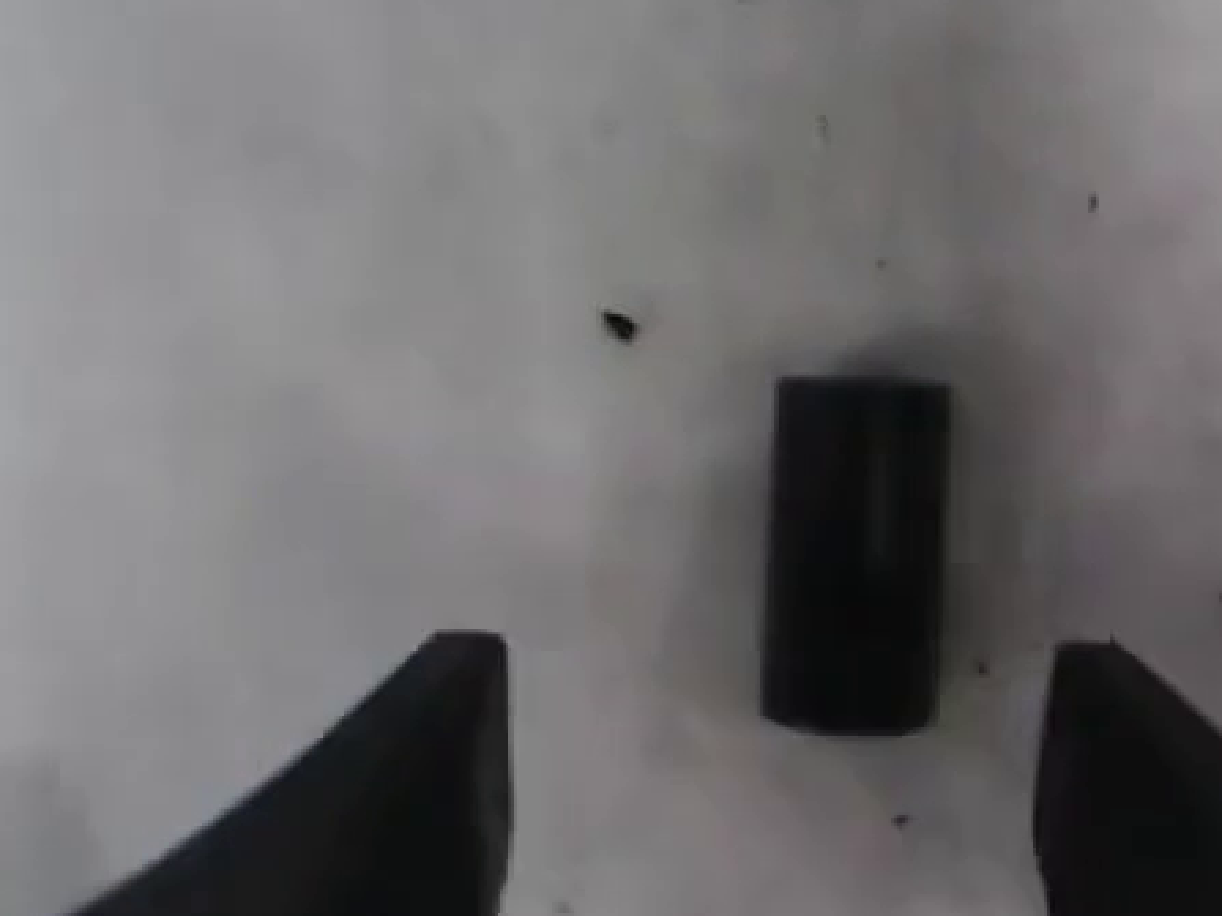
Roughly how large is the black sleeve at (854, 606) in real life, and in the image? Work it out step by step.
True size ≈ 3.5 cm
Opposite edges: (847, 732), (867, 377)
Size in pixels = sqrt((867 - 847)^2 + (732 - 377)^2) = 356 px
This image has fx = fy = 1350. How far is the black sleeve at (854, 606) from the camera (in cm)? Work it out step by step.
Distance = focal length * true size / size in pixels = 1350 * 3.5 / 356 = 13.3 cm
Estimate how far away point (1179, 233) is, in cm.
14.3
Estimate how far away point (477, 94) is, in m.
0.156
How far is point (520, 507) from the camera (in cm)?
15.4
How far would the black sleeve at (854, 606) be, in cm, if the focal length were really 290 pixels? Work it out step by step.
Distance = focal length * true size / size in pixels = 290 * 3.5 / 356 = 2.9 cm
